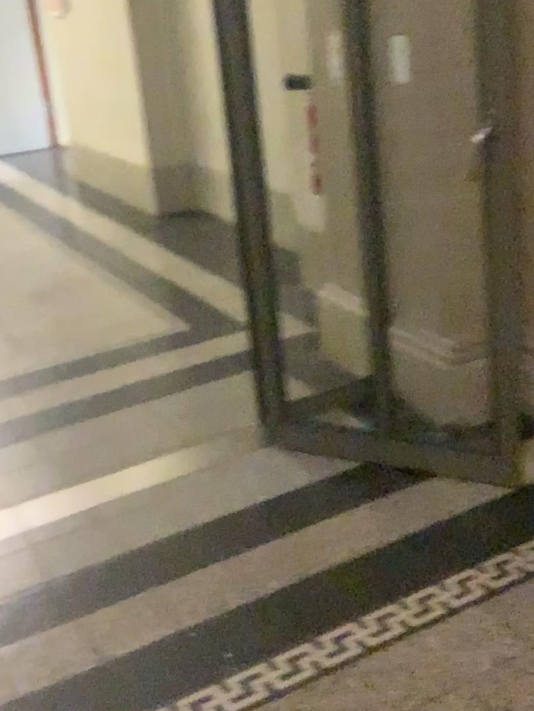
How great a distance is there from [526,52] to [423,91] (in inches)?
13.2

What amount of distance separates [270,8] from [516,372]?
217 cm

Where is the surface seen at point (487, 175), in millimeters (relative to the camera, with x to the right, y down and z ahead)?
(621, -505, 2930)

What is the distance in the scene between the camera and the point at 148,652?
2.50 meters

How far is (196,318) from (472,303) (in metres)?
1.62

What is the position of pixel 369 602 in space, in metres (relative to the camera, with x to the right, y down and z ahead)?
(0.24, 0.58, 2.58)

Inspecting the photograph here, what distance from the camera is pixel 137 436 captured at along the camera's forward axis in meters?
3.57

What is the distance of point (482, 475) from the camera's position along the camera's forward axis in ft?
10.1

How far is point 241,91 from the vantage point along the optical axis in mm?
2964

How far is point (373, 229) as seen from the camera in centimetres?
355

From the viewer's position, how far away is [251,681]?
2363 mm

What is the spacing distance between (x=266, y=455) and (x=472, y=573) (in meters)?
0.89

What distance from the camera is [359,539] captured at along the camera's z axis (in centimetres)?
284

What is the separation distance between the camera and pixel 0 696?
2.41 meters

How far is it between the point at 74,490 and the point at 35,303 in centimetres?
184

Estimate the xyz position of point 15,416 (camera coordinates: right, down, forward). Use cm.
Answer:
(-88, 21, 381)

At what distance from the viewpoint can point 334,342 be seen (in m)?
3.81
